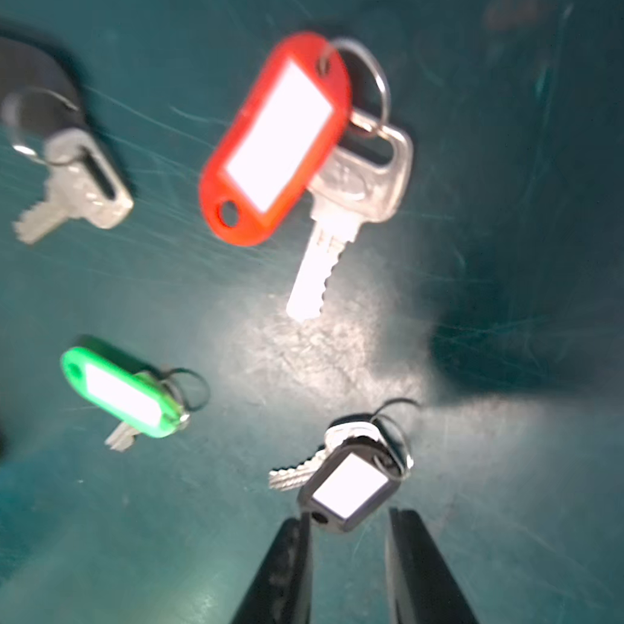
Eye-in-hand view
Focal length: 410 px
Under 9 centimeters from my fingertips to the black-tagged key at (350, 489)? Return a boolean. True
